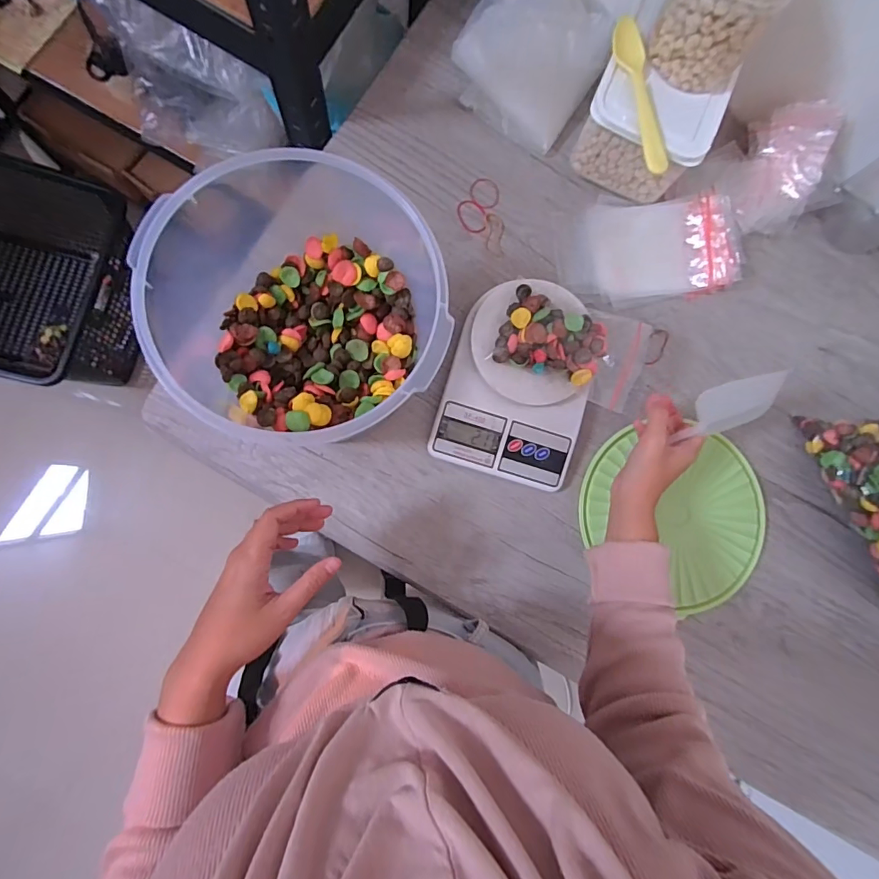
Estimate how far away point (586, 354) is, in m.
0.45
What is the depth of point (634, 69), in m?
0.45
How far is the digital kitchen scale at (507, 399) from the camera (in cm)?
48.5
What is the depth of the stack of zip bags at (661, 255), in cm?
52.8
